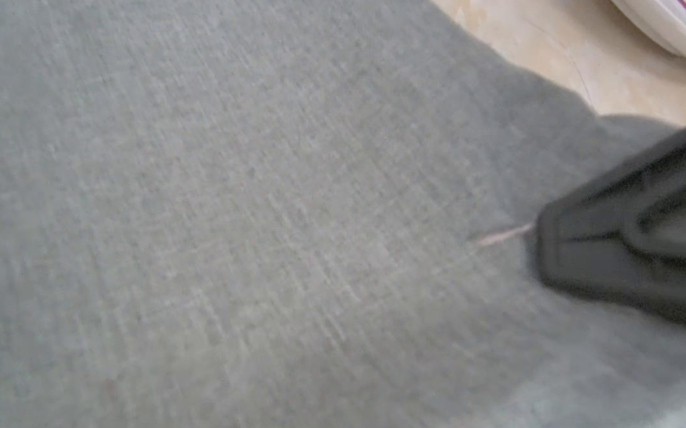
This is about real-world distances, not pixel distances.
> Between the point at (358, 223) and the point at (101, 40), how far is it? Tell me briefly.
Somewhere around 80 millimeters.
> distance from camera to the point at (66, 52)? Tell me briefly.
108 millimeters from the camera.
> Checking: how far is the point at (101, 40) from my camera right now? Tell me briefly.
It's roughly 111 millimeters from the lens.
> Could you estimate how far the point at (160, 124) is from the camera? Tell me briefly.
101 millimeters from the camera.
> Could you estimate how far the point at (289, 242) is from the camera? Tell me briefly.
Roughly 90 millimeters from the viewpoint.
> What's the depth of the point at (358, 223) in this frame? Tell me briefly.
The depth is 95 millimeters.
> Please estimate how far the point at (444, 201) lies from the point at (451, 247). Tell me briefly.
About 11 millimeters.
